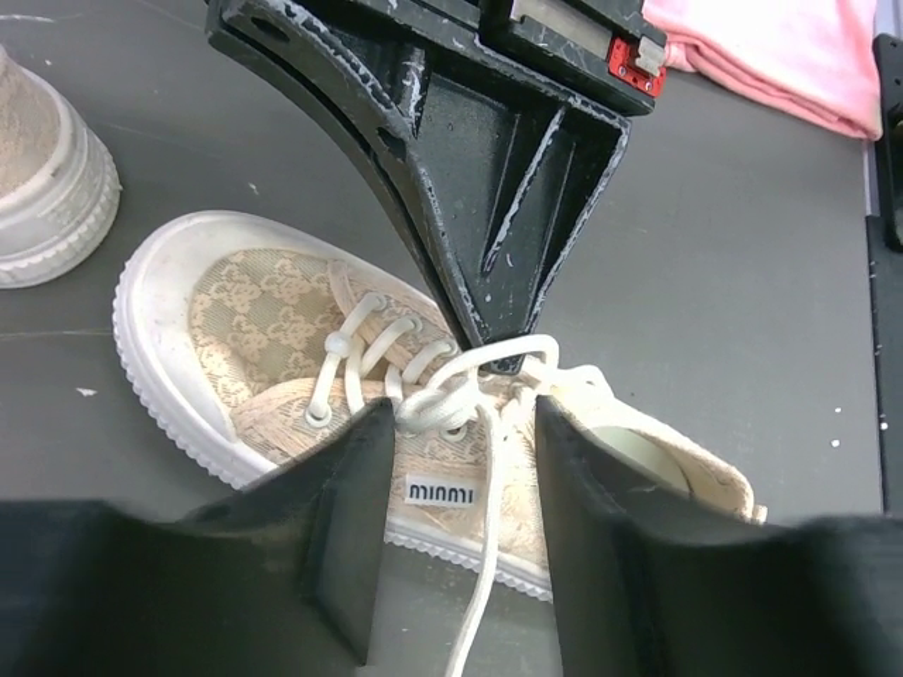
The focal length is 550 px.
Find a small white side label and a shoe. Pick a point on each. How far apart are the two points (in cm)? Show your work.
Small white side label: pixel (425, 490), depth ≈ 18.0 cm
Shoe: pixel (58, 169), depth ≈ 19.4 cm
Gap in the image plane ≈ 17.1 cm
Depth gap = 19.4 - 18.0 = 1.4 cm
Distance = √(gap in the image plane² + depth gap²) = √(17.1² + 1.4²) = 17.2 cm
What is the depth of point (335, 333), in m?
0.189
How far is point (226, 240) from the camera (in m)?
0.195
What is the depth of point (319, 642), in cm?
7.4
